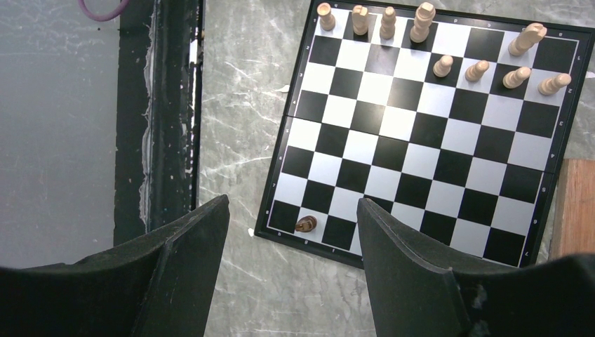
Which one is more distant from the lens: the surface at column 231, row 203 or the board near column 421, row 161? The surface at column 231, row 203, it's more distant.
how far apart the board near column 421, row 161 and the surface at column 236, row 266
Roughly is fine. They're about 25 cm apart.
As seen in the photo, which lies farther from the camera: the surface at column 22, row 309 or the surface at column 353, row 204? The surface at column 353, row 204 is the more distant one.
